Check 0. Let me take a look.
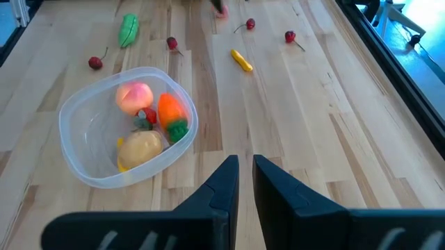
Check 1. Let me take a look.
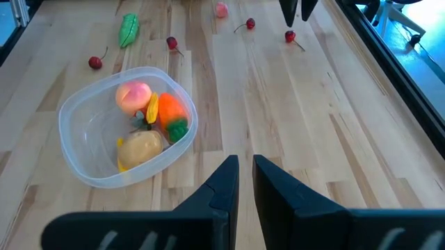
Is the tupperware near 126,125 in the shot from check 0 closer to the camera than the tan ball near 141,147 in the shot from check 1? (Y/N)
N.

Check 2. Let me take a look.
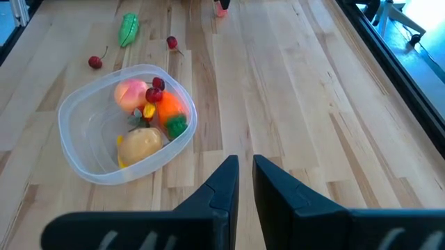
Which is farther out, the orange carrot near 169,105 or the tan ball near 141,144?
The orange carrot.

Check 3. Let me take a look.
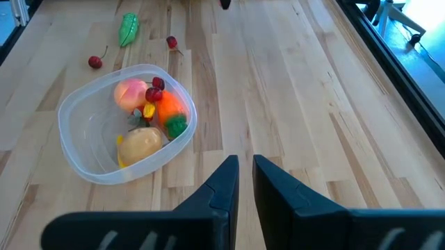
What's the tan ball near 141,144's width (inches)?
About 1.6 inches.

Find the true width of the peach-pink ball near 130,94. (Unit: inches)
About 1.8 inches.

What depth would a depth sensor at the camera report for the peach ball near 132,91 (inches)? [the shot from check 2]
About 13.1 inches.

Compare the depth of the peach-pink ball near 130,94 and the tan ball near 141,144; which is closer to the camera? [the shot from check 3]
The tan ball.

